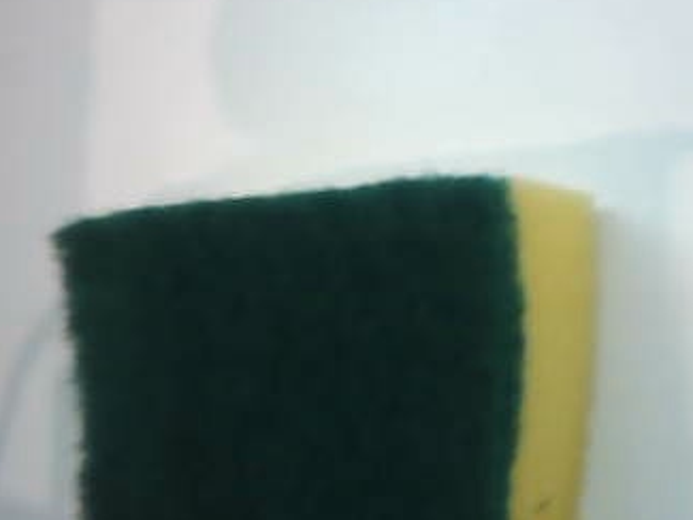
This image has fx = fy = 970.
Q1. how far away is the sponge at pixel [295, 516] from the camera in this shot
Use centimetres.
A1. 11.8

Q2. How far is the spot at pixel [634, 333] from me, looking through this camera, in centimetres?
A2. 12.4

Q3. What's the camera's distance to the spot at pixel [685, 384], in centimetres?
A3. 12.0

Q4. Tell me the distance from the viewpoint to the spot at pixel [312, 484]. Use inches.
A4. 4.6

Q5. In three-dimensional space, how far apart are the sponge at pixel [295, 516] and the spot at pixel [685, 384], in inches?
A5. 2.0

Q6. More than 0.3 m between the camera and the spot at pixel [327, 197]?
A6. No.

